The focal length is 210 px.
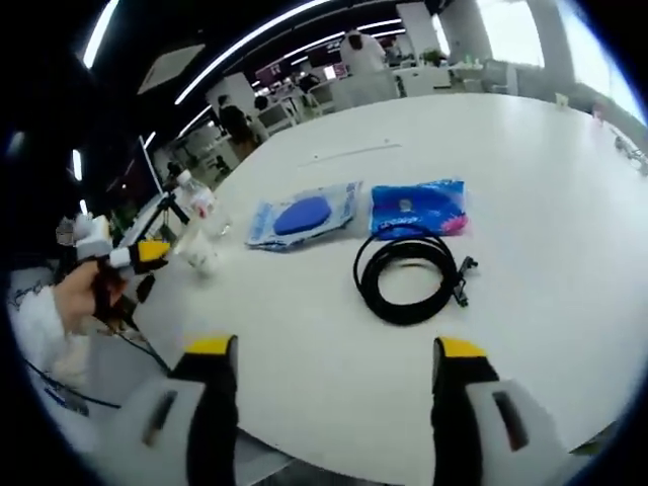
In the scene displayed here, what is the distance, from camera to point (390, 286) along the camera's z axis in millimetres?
224

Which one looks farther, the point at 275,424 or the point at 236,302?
the point at 236,302

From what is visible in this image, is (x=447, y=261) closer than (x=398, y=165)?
Yes

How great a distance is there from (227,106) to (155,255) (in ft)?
11.90

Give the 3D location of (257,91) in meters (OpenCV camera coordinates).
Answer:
(-2.073, -4.227, 4.394)

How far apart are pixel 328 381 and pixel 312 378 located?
1.8cm

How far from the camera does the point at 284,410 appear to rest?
0.17 m

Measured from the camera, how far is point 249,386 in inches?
7.66

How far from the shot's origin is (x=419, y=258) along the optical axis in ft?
0.76

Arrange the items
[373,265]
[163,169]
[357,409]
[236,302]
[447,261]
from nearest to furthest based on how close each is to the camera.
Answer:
[357,409] < [447,261] < [373,265] < [236,302] < [163,169]

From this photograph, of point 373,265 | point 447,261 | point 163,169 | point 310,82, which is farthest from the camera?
point 163,169

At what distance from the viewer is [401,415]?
131mm

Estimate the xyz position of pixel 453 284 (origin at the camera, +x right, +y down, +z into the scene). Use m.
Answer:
(0.117, 0.037, 0.183)

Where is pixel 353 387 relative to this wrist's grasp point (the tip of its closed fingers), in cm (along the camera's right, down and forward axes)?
(0.8, 7.6, 3.7)

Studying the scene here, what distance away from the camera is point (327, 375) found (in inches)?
7.14

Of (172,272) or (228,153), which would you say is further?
(228,153)

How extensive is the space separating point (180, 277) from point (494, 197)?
0.66 meters

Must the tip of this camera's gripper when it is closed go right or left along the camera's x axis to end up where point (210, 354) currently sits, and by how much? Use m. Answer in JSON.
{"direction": "left", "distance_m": 0.070}

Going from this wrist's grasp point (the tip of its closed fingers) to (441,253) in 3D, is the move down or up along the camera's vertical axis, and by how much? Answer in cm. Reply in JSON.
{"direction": "up", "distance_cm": 4.7}

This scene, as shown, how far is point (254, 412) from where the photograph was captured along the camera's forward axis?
0.17 m

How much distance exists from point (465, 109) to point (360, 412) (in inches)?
32.11

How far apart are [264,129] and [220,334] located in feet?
10.10

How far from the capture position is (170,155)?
4.05 m

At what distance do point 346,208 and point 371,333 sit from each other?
7.00 inches

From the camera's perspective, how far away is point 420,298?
0.20 meters

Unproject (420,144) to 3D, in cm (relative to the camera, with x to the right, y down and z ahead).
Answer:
(19.7, -23.1, 41.2)

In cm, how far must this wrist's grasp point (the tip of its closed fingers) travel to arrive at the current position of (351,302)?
10.2
